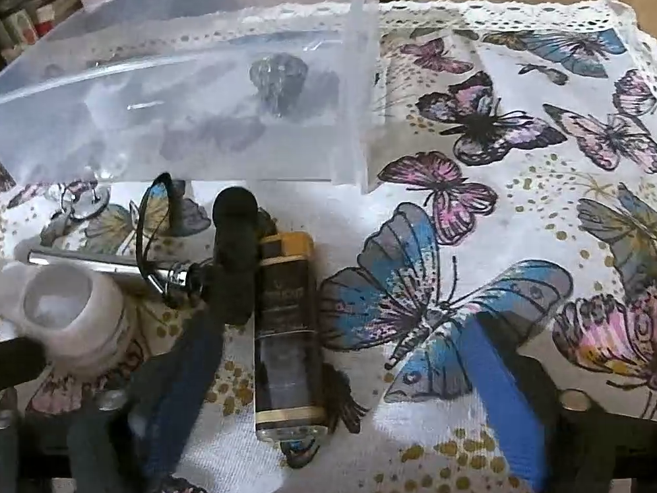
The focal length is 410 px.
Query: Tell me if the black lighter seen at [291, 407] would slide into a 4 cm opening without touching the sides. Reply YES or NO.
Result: YES.
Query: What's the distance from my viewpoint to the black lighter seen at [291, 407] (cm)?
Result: I'd estimate 11.4 cm.
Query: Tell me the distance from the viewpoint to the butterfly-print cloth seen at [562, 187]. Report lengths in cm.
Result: Looks like 16.4 cm.
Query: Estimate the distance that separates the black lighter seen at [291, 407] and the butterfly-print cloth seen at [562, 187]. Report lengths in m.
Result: It comes to 0.144 m.
